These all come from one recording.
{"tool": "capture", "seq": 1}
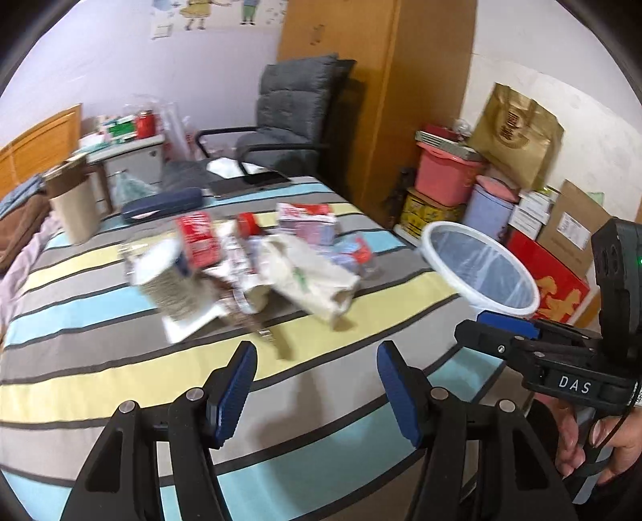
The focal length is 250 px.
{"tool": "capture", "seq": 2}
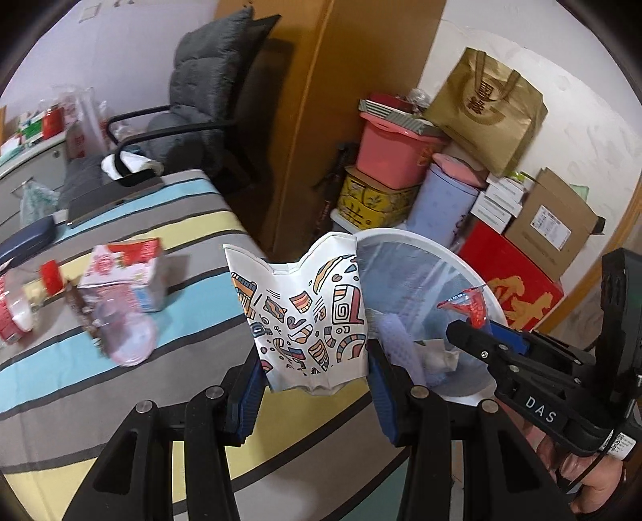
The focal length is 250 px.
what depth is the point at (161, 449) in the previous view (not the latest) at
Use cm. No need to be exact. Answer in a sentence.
The range from the camera to the point at (161, 449) in the previous view (not the latest) is 11 centimeters.
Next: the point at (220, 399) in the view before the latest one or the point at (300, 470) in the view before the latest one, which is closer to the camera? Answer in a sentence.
Between the point at (220, 399) in the view before the latest one and the point at (300, 470) in the view before the latest one, the one more in the foreground is the point at (220, 399) in the view before the latest one.
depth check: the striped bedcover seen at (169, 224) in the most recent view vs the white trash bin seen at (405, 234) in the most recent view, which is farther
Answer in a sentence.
Between the white trash bin seen at (405, 234) in the most recent view and the striped bedcover seen at (169, 224) in the most recent view, the one that lies farther from the camera is the white trash bin.
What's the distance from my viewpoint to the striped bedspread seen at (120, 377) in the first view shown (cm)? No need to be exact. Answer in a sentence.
The range from the camera to the striped bedspread seen at (120, 377) in the first view shown is 14 centimeters.
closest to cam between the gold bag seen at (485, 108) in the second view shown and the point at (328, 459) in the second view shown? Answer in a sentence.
Of the gold bag seen at (485, 108) in the second view shown and the point at (328, 459) in the second view shown, the lower depth value goes to the point at (328, 459) in the second view shown.
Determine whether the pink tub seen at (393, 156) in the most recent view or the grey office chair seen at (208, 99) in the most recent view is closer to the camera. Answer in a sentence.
In the comparison between the pink tub seen at (393, 156) in the most recent view and the grey office chair seen at (208, 99) in the most recent view, the closer to the camera is the grey office chair.
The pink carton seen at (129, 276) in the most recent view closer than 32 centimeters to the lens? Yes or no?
yes
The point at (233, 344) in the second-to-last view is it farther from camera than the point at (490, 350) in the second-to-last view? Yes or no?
yes
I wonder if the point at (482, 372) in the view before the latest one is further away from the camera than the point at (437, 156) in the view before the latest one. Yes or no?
no
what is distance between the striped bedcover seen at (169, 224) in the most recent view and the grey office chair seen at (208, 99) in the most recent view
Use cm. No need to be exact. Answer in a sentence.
As the crow flies, the striped bedcover seen at (169, 224) in the most recent view to the grey office chair seen at (208, 99) in the most recent view is 35 centimeters.
